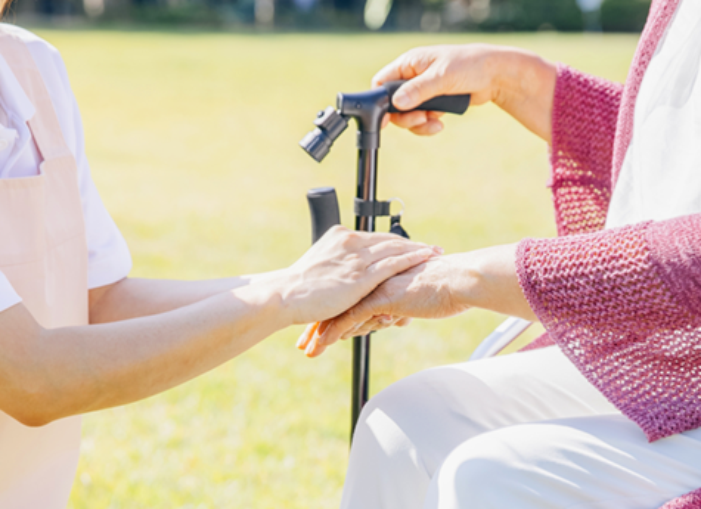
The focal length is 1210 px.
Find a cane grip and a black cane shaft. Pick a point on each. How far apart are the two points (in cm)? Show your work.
Cane grip: at (430, 104), depth ~ 131.4 cm
Black cane shaft: at (363, 341), depth ~ 129.1 cm
Gap across the image ~ 26.6 cm
Depth gap = 131.4 - 129.1 = 2.3 cm
Straight-line distance = sqrt(gap across the image**2 + depth gap**2) = sqrt(26.6**2 + 2.3**2) = 26.7 cm
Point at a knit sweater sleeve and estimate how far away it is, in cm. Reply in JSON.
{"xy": [582, 149], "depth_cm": 136.0}
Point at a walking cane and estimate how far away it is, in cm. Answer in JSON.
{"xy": [365, 188], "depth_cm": 125.6}
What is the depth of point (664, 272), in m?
1.004
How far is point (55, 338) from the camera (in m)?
1.034
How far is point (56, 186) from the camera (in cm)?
112.5
